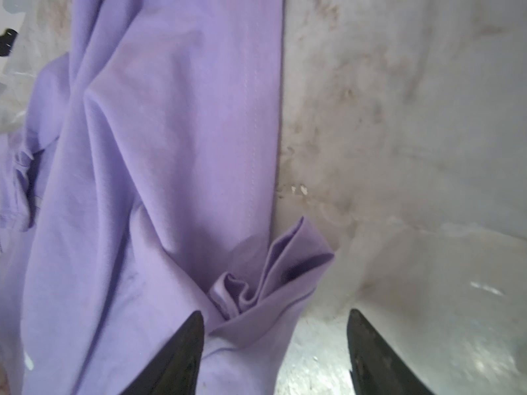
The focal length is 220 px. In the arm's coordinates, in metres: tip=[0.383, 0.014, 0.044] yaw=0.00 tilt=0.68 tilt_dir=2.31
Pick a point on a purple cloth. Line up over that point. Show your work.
Purple cloth: pixel (106, 281)
Spot straight below the gripper: (295, 299)
Offset right in the image ≈ -0.144 m
Offset up in the image ≈ -0.008 m (as if seen from straight overhead; perspective puts the point's pixel above the landing spot)
Image right, in the arm's axes = (cos(yaw), sin(yaw)) = (cos(0.00), sin(0.00)) = (1.000, 0.000)
Image up, in the arm's axes = (-sin(yaw), cos(yaw)) = (0.000, 1.000)
Move = offset right × image right + offset up × image up = -0.144 × (1.000, 0.000) + (-0.008) × (0.000, 1.000) = (-0.144, -0.008) m
New position = tip + move = (0.383, 0.014) + (-0.144, -0.008) = (0.239, 0.006) m
Length of the move = √((-0.144)² + (-0.008)²) = 0.144 m
Lined up to begin with (within 0.02 m)? 0.144 ≥ 0.02, so no
